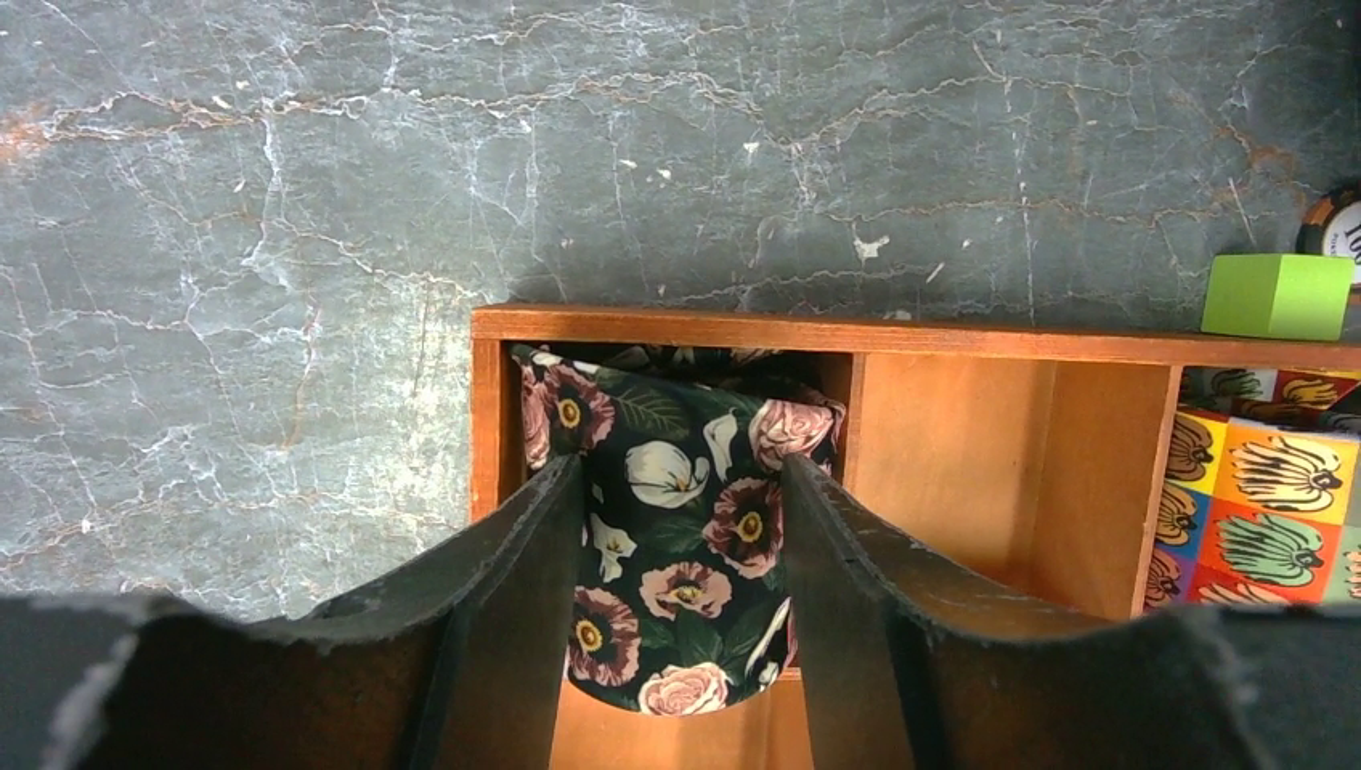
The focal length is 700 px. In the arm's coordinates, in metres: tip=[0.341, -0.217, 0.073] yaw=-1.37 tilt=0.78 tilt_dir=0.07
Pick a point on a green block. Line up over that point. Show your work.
Green block: pixel (1278, 292)
Going straight down, the gripper lands at: (682, 473)
Gap right in the picture ≈ 0.179 m
Gap up in the picture ≈ 0.039 m
Picture right, in the arm's axes = (cos(yaw), sin(yaw)) = (cos(-1.37), sin(-1.37)) = (0.199, -0.980)
Picture up, in the arm's axes = (-sin(yaw), cos(yaw)) = (0.980, 0.199)
Move = gap right × picture right + gap up × picture up = 0.179 × (0.199, -0.980) + 0.039 × (0.980, 0.199) = (0.074, -0.168) m
Goal = tip + move = (0.341, -0.217) + (0.074, -0.168) = (0.415, -0.385) m
Length of the move = √(0.074² + (-0.168)²) = 0.184 m
Lined up before moving (within 0.02 m)? 0.184 ≥ 0.02, so no
